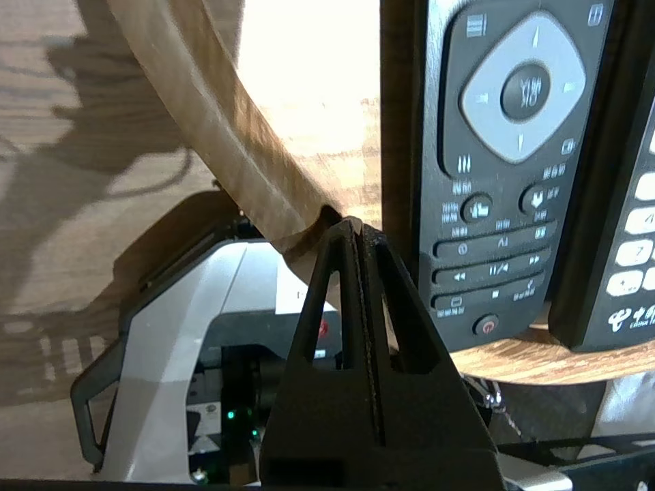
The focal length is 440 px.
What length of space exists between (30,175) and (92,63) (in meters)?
0.191

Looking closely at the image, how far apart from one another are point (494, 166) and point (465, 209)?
0.012 metres

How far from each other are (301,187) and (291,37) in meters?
0.035

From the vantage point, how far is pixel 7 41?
0.583 meters

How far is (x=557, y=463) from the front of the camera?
453 millimetres

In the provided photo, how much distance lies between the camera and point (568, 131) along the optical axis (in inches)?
4.39

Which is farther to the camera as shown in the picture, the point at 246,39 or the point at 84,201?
the point at 84,201

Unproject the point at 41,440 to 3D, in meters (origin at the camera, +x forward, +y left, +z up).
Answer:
(0.849, 0.560, -0.382)

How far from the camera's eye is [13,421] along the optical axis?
81.7cm

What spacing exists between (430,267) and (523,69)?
0.052 meters

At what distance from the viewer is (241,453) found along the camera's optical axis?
722 millimetres

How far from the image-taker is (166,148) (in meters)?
0.692

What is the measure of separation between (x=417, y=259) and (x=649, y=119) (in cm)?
6.8

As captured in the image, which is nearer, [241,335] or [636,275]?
[636,275]

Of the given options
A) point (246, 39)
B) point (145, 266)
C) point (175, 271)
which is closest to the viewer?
point (246, 39)

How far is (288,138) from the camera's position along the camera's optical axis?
0.111 metres

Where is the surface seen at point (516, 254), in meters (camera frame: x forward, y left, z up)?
(0.125, -0.053, -0.002)

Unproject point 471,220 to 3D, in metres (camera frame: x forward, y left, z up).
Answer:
(0.116, -0.037, 0.007)

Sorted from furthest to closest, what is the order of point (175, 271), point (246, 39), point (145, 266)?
point (145, 266), point (175, 271), point (246, 39)

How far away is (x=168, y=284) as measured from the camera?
516 millimetres

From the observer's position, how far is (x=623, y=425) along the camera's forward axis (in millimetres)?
635

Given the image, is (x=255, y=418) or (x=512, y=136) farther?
(x=255, y=418)

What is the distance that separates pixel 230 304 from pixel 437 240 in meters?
0.451
